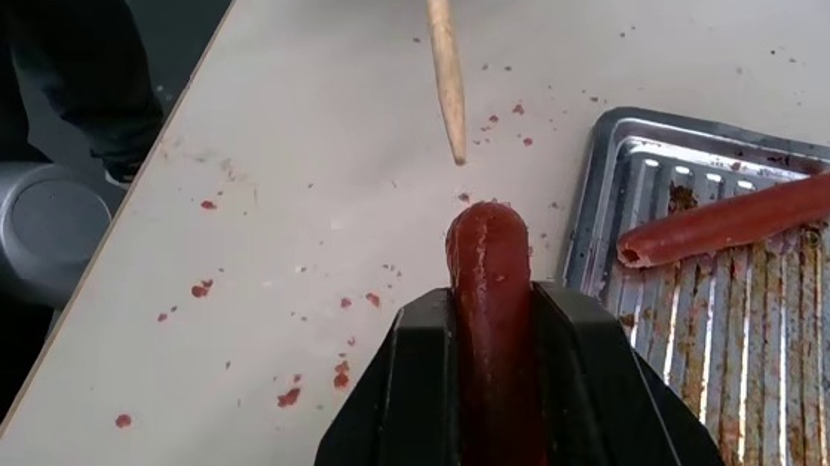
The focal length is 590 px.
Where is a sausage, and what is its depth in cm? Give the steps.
Pixel: (744, 218)
Opposite edges: (731, 199), (743, 243)
Apparent span = sqrt((743 - 731)**2 + (243 - 199)**2) = 46 px
Actual span ~ 1.6 cm
Distance = focal length * actual span / apparent span = 590 * 1.6 / 46 = 20.5 cm
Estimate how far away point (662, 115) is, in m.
0.240
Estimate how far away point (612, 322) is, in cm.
7.9
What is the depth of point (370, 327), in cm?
20.0
